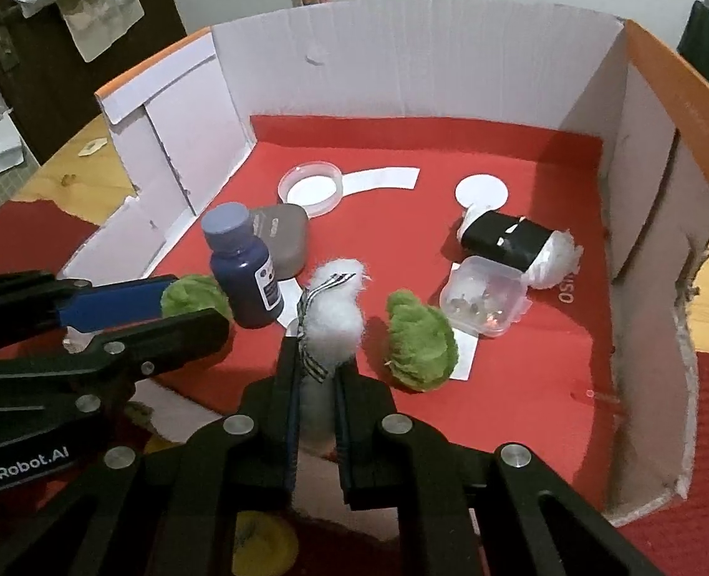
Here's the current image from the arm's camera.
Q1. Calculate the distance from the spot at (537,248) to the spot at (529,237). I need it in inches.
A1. Approximately 0.3 inches.

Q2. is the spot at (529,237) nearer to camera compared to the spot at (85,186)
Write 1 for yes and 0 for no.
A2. 1

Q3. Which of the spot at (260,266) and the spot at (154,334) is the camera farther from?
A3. The spot at (260,266).

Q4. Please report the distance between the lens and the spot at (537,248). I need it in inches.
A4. Approximately 6.4 inches.

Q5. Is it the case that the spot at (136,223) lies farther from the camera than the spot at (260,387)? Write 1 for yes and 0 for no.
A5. 1

